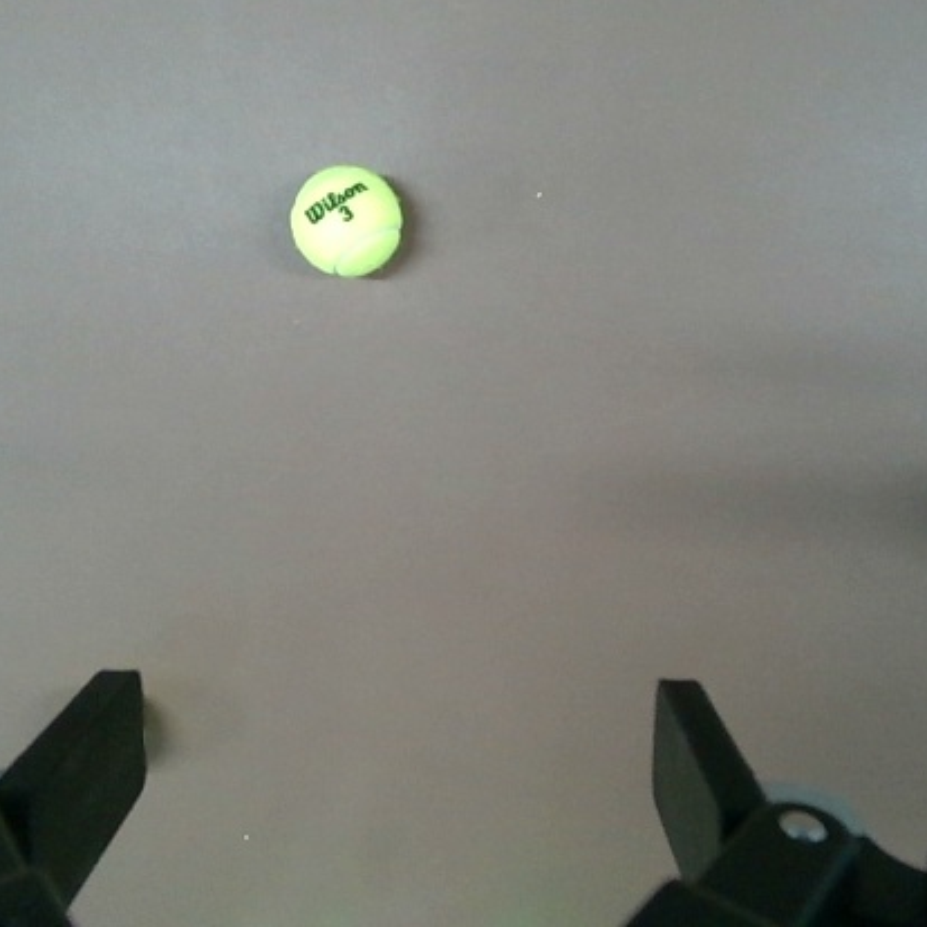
Query: Quick check: the tennis ball @ (x=348, y=222) wider than 5.4 cm?
Result: Yes.
